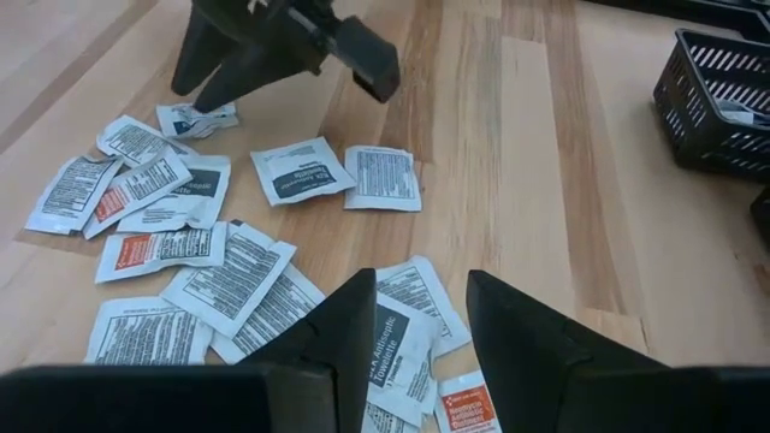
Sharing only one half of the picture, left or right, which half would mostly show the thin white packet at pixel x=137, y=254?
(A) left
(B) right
A
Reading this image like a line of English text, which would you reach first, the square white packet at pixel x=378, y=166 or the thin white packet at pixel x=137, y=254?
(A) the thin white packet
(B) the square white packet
A
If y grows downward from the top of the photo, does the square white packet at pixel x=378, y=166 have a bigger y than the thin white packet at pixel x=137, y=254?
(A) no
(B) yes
A
